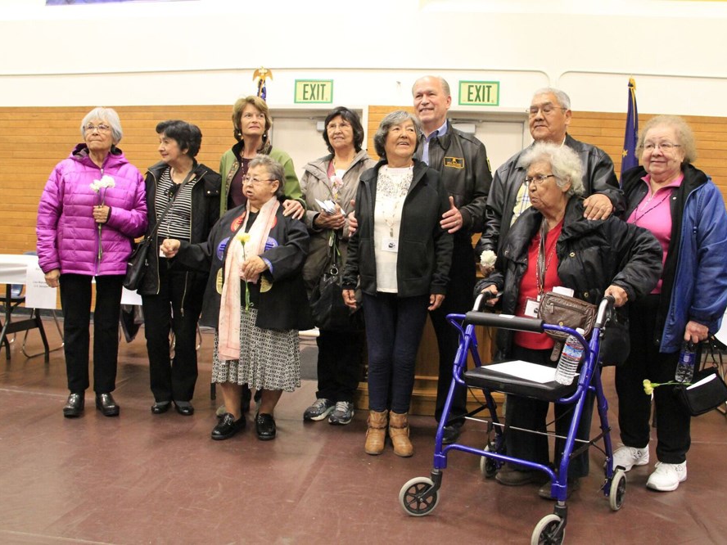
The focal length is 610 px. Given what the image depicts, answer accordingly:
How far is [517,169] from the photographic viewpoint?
10.1ft

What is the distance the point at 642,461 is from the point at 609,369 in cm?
302

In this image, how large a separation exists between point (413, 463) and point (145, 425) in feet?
5.23

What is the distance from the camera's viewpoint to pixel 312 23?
22.8 ft

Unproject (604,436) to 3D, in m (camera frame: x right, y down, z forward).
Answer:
(1.02, 0.70, 2.57)

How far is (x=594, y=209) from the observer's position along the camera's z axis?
8.53 ft

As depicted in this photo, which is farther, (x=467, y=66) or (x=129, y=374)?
(x=467, y=66)

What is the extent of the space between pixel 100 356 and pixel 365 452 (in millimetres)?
1728

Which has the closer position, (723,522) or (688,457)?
(723,522)

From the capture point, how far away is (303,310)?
333 centimetres

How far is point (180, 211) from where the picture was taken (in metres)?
3.68

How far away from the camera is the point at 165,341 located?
375 centimetres

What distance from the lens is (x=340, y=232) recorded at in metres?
3.64

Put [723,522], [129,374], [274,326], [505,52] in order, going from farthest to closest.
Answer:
[505,52]
[129,374]
[274,326]
[723,522]

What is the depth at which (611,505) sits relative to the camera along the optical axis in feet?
8.32

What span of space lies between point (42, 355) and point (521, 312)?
14.7 ft

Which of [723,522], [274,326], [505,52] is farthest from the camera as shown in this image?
[505,52]

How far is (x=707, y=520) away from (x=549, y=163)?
163 centimetres

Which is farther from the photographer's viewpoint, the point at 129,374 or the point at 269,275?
the point at 129,374

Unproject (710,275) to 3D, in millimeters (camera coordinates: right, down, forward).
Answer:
(1530, 13, 2663)

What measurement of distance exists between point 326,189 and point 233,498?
1820 millimetres

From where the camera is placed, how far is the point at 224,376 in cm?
331

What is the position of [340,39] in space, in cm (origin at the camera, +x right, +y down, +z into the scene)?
(-25, -262, 691)
